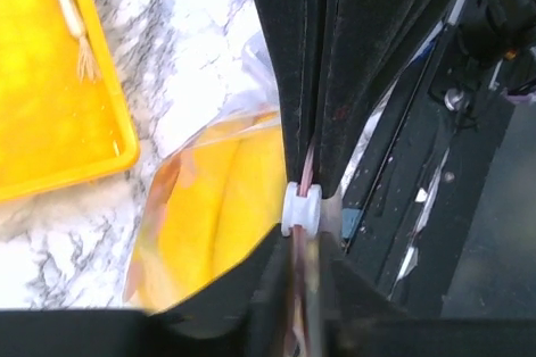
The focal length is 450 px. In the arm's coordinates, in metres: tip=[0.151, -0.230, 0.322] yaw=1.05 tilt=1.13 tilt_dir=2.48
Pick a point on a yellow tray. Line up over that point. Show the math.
Yellow tray: at (35, 130)
Going straight down, the gripper lands at: (301, 242)
Offset right in the image ≈ -0.182 m
Offset up in the image ≈ 0.131 m
Image right, in the arm's axes = (cos(yaw), sin(yaw)) = (cos(1.05), sin(1.05)) = (0.498, 0.867)
Image up, in the arm's axes = (-sin(yaw), cos(yaw)) = (-0.867, 0.498)
Move = offset right * image right + offset up * image up = -0.182 * (0.498, 0.867) + 0.131 * (-0.867, 0.498) = (-0.204, -0.093) m
Goal = tip + move = (0.151, -0.230) + (-0.204, -0.093) = (-0.053, -0.323) m
Length of the move = sqrt((-0.204)^2 + (-0.093)^2) = 0.224 m
Lined up before moving (within 0.02 m)? 0.224 >= 0.02, so no
